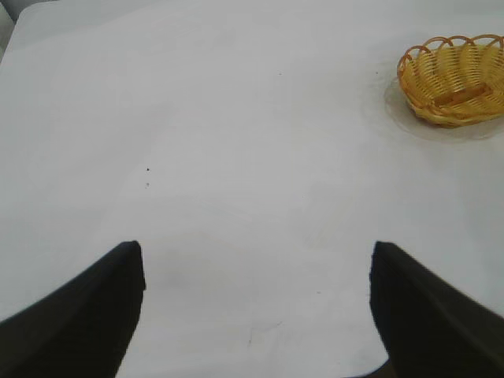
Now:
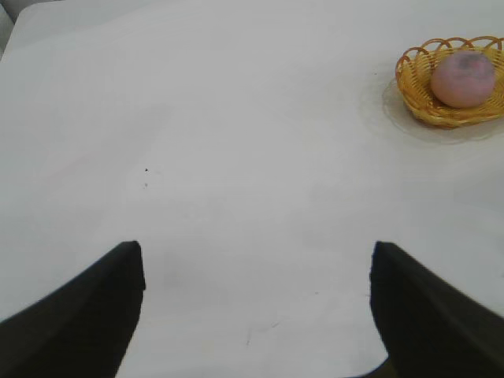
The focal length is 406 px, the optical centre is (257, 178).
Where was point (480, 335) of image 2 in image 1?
on the gripper
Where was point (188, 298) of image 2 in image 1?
[189, 299]
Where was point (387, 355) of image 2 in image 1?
[387, 356]
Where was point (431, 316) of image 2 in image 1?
on the gripper
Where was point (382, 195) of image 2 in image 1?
[383, 195]
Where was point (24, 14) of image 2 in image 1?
[24, 14]
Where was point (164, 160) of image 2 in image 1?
[164, 160]
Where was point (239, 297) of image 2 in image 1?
[240, 297]
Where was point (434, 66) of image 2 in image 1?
[436, 65]
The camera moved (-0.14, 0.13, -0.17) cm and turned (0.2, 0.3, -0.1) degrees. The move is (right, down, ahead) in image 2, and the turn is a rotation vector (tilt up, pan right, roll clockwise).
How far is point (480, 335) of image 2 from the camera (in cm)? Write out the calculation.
Same point in image 1: it moves with the camera, so can't triangulate
Depth ≈ 7.4 cm
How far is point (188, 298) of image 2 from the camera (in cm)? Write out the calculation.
Same point in image 1: (189, 299)
Lens distortion: small
Without the rotation = (189, 299) rotated by (-0.2, -0.3, 0.1) degrees = (187, 301)
Disparity in y = 301 − 298 = 3 px, too small to triangulate
Depth ≈ 34.7 cm
